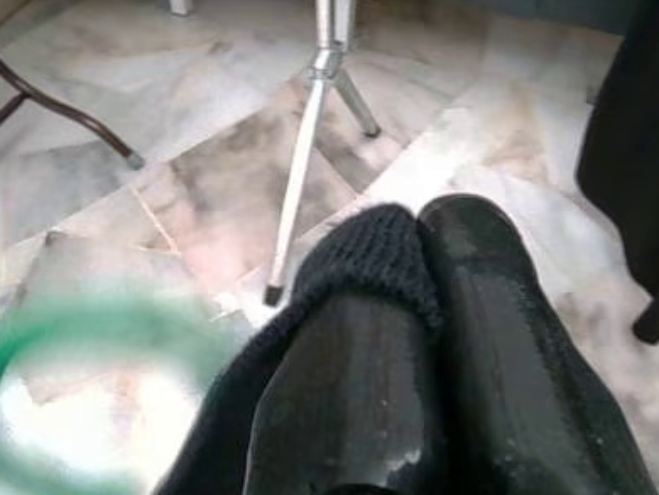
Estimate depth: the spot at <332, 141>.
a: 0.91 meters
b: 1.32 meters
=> b
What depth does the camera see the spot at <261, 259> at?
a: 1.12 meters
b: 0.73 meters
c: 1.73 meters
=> a
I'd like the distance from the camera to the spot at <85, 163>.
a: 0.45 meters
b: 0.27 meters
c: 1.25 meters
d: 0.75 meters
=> c
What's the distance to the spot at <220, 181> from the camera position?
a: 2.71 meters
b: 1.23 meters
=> b
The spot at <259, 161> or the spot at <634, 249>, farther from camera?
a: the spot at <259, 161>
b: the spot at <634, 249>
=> a
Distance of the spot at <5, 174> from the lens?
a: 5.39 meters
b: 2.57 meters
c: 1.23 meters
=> c
